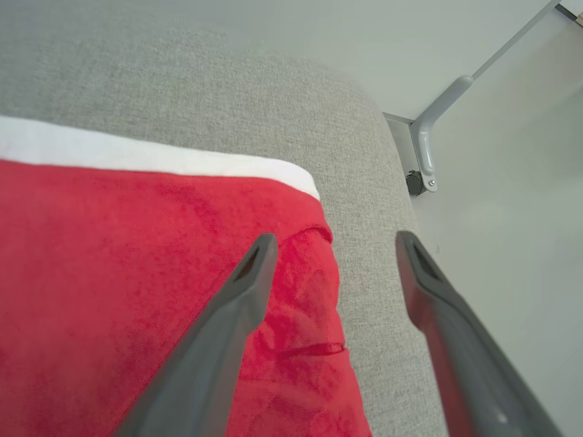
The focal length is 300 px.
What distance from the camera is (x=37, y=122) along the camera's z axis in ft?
0.53

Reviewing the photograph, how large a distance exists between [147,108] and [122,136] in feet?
0.09

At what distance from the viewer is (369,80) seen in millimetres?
632

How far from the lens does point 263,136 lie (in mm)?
222

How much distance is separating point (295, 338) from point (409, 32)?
24.09 inches

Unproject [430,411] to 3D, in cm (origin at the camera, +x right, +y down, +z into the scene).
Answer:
(9.1, 12.7, 18.6)

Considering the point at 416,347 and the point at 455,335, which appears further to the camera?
the point at 416,347

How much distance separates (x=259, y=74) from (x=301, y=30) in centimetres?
35.3

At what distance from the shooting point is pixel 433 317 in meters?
0.07

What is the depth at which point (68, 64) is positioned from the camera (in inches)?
7.33

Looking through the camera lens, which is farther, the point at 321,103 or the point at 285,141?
the point at 321,103

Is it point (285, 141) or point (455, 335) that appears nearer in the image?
point (455, 335)

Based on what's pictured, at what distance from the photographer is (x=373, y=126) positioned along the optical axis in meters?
0.30

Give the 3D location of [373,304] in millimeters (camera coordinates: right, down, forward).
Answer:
(57, 60, 202)

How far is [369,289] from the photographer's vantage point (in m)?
0.21

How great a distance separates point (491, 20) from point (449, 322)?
677 mm

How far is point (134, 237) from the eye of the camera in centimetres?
14.3
